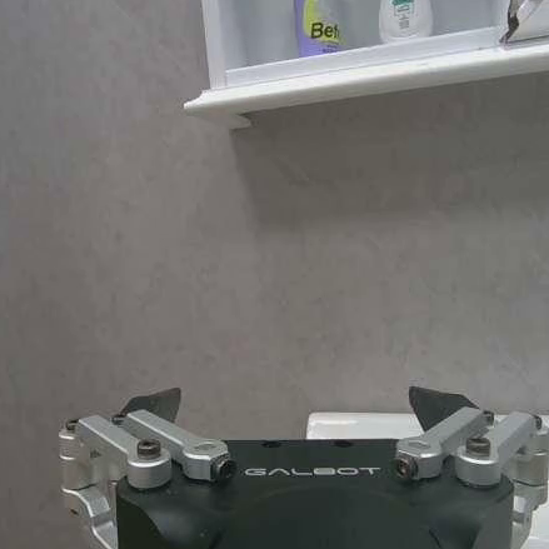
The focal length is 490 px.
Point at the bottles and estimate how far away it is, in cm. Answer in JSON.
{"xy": [318, 0], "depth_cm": 48.1}
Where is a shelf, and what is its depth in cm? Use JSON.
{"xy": [369, 71], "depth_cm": 43.8}
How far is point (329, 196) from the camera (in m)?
0.582
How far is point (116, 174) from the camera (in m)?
0.649
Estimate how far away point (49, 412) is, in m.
0.745
